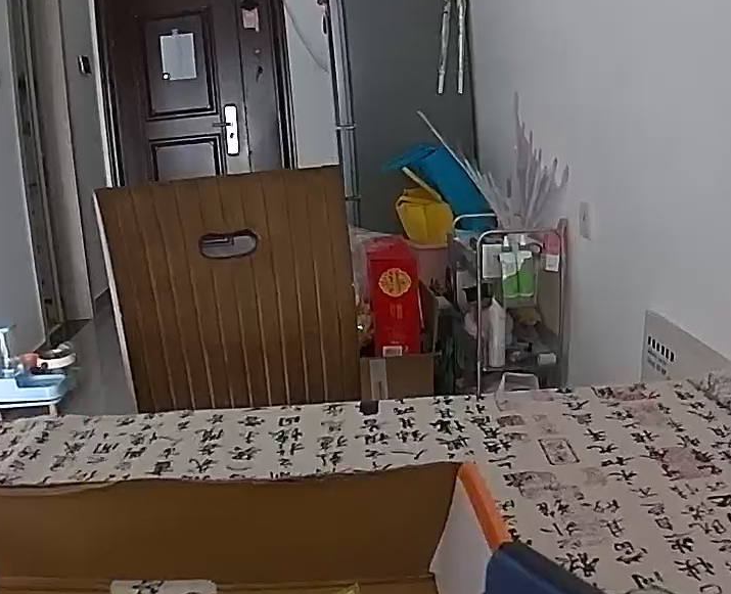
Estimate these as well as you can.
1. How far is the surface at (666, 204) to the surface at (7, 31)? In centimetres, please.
Roughly 291 centimetres
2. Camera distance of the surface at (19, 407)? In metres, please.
Roughly 2.61 metres
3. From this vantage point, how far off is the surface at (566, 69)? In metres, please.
Roughly 1.89 metres
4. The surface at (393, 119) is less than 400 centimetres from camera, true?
Yep
